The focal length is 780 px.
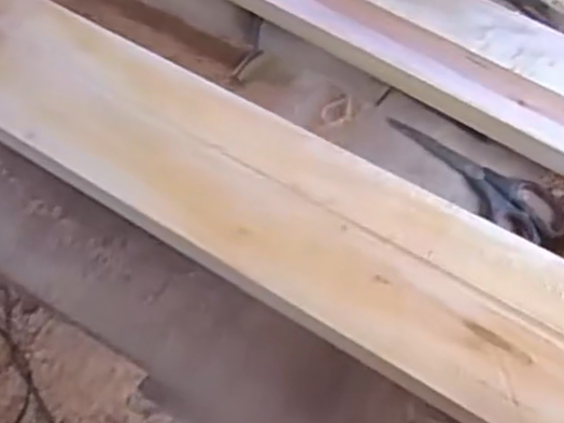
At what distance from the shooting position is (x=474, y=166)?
2.363ft

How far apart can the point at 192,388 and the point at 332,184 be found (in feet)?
0.607

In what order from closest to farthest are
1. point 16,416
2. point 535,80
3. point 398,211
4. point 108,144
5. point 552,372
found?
point 552,372 < point 398,211 < point 108,144 < point 535,80 < point 16,416

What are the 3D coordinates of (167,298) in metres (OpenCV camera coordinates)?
(-0.086, 0.066, 0.625)

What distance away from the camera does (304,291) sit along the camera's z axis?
52.2cm

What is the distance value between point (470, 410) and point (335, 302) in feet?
0.364

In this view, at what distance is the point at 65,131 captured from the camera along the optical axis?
24.34 inches

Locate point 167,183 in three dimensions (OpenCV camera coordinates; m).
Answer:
(-0.080, -0.021, 0.568)

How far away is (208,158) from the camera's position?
1.872 feet

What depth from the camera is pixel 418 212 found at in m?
0.533

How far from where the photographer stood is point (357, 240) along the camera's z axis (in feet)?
1.749

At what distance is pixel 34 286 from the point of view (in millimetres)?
651

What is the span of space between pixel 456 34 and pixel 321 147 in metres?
0.242

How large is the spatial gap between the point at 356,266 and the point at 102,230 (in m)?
0.246

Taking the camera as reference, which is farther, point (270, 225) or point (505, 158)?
point (505, 158)

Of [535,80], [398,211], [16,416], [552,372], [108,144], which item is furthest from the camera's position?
[16,416]

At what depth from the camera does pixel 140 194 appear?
57.1 cm

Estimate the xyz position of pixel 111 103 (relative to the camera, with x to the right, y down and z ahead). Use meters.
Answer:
(-0.130, -0.084, 0.620)

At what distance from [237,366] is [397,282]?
150mm

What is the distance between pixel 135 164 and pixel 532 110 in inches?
13.67

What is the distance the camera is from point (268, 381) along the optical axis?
589 millimetres

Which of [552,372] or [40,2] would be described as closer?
[552,372]
